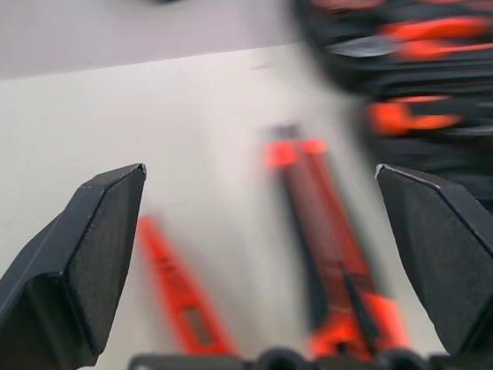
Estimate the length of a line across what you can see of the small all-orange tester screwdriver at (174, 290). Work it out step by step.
Real size: about 1.6 cm
Opposite edges: (159, 299), (194, 280)
Size in the image = sqrt((194 - 159)^2 + (299 - 280)^2) = 40 px
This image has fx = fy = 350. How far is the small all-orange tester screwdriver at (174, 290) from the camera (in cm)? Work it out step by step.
Depth = focal length * real size / size in the image = 350 * 1.6 / 40 = 14.0 cm
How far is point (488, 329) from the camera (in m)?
0.063
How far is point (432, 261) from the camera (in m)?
0.078
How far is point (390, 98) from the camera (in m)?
0.220
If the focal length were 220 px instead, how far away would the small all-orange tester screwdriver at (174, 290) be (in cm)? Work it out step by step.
Depth = focal length * real size / size in the image = 220 * 1.6 / 40 = 8.8 cm
